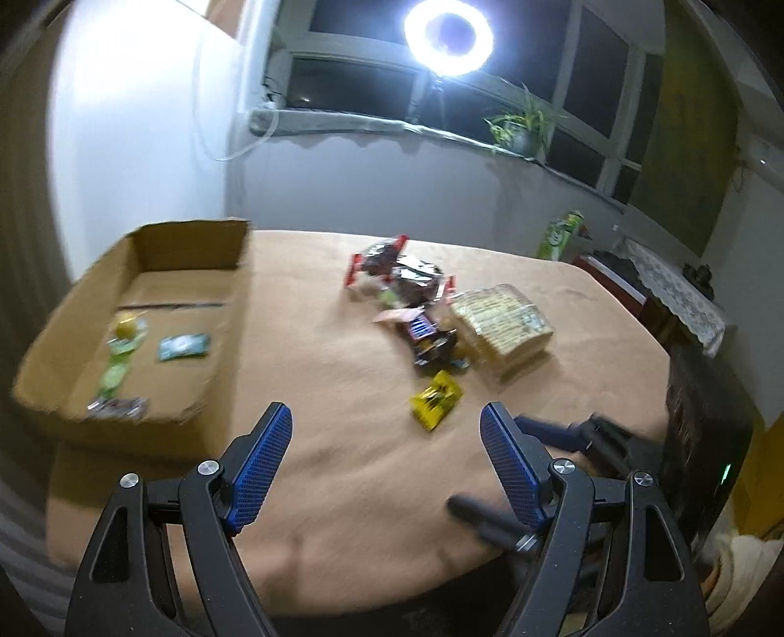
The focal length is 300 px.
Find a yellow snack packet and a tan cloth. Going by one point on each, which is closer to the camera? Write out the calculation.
Yellow snack packet: at (435, 400), depth ~ 22.9 cm
Tan cloth: at (342, 465), depth ~ 18.1 cm
Comparison: 18.1 < 22.9
Answer: tan cloth
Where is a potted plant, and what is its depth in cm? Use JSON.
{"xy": [519, 130], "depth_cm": 73.7}
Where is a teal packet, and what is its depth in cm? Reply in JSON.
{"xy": [183, 347], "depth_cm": 21.8}
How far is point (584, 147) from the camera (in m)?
1.49
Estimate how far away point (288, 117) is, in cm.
63.3
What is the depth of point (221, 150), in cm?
57.4
